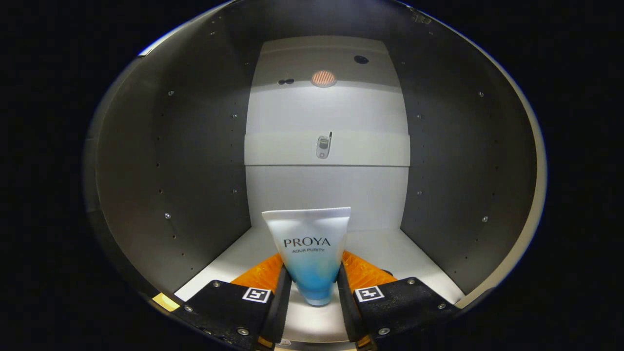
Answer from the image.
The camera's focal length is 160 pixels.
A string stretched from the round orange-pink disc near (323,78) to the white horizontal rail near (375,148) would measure 8.2 inches.
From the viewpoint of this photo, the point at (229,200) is 10.0 inches away.
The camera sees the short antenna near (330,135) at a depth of 11.3 inches.
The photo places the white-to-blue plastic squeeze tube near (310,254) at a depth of 3.6 inches.
